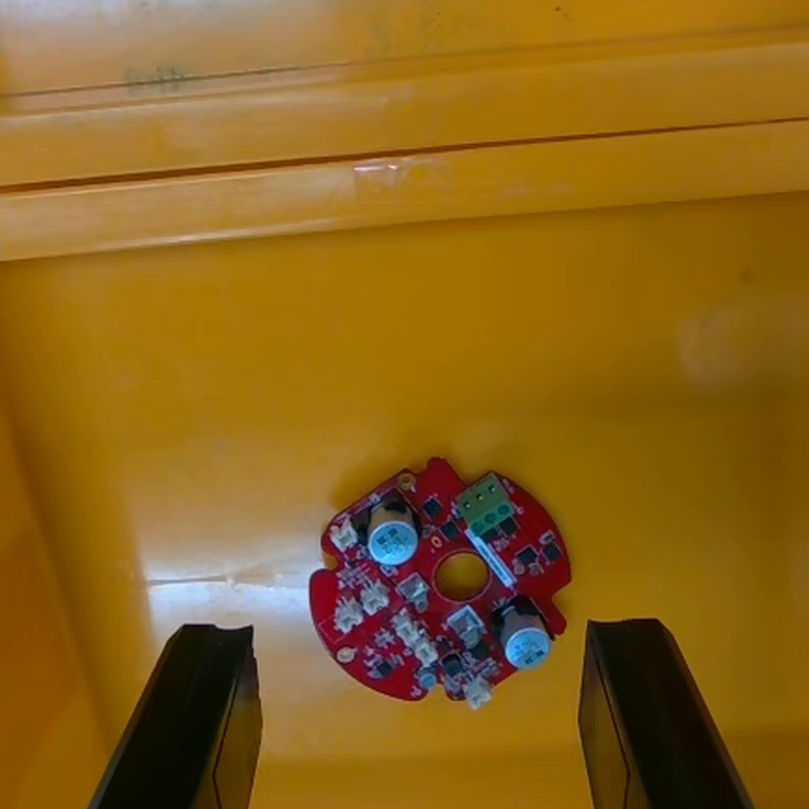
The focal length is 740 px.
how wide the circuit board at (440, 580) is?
Approx. 9.1 cm
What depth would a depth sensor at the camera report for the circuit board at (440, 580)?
Approx. 25.8 cm
